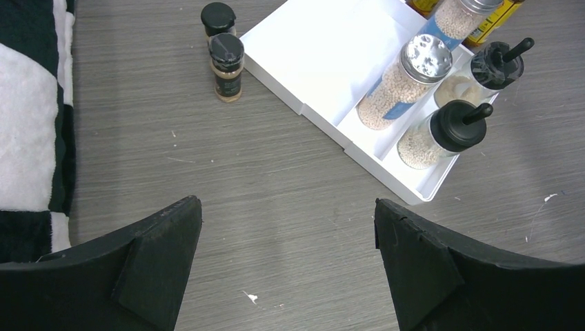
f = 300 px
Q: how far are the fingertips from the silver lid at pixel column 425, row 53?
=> 27.1 centimeters.
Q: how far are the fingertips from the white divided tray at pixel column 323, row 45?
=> 40.9 centimeters.
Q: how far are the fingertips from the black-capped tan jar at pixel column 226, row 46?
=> 26.2 centimeters.
